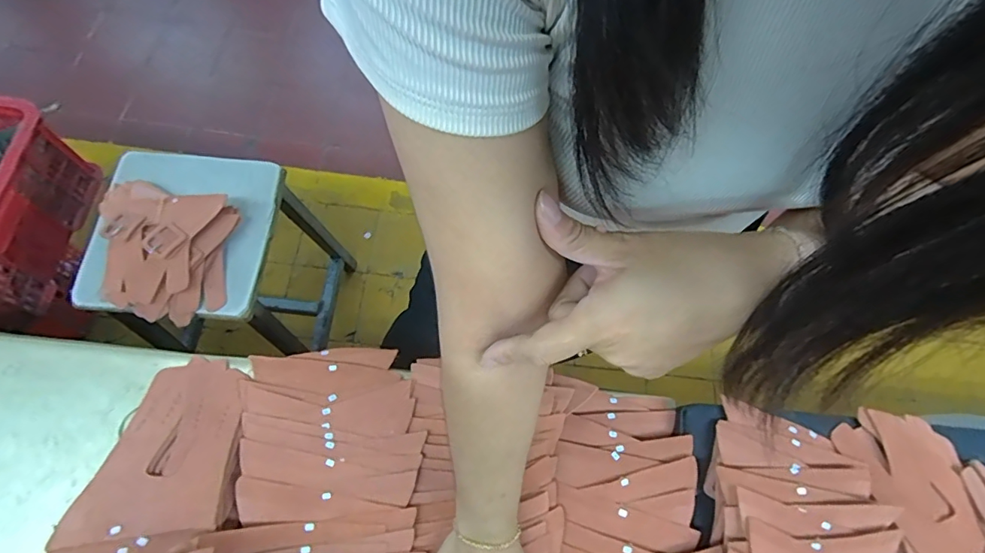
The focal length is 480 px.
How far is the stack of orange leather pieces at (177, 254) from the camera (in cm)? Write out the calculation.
Endpoints: (150, 182), (150, 322)
Real size ≈ 21.7 cm
Apparent size = 322 - 182 = 140 px
Distance = focal length × real size / apparent size = 480 × 21.7 / 140 = 74.4 cm
